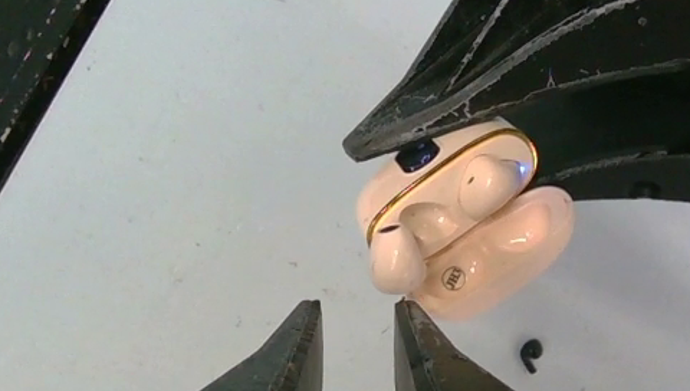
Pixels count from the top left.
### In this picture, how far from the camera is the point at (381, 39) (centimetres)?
37.1

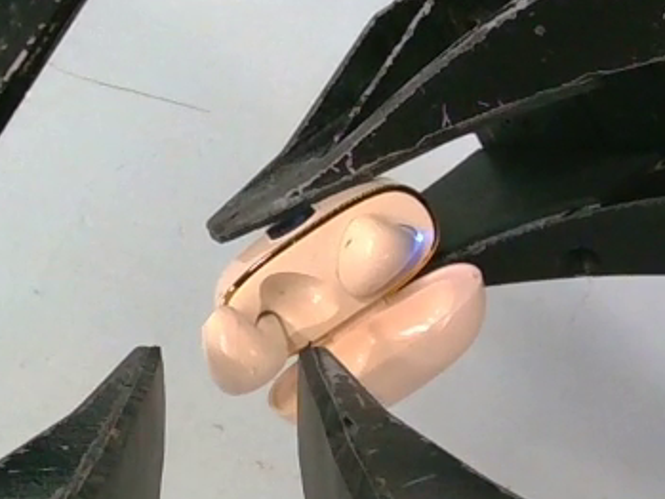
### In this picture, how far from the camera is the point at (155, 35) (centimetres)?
37.0

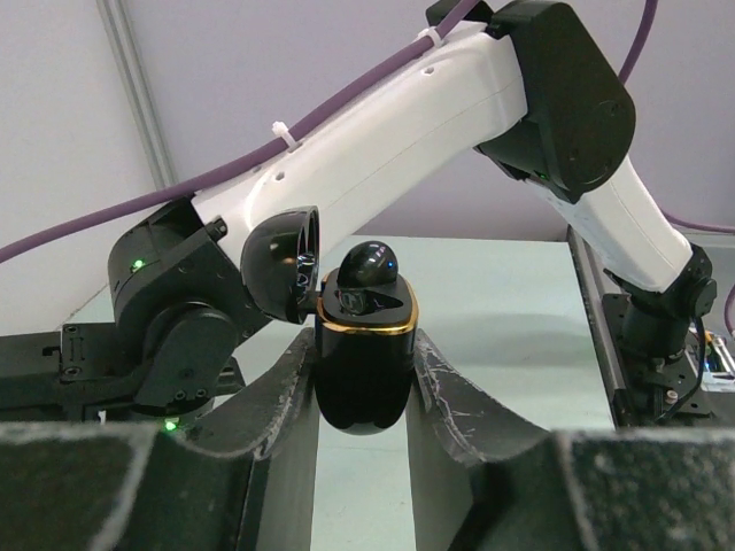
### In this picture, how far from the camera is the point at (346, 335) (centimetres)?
10.0

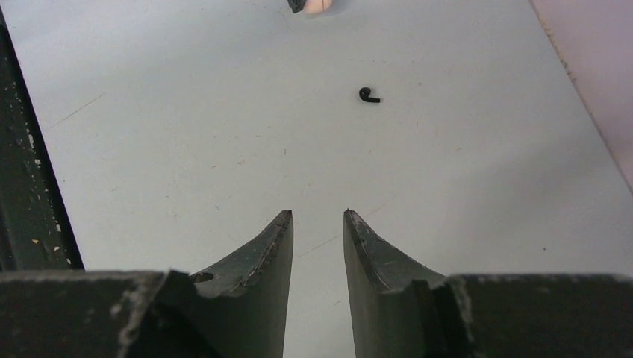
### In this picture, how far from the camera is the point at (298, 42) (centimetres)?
42.1

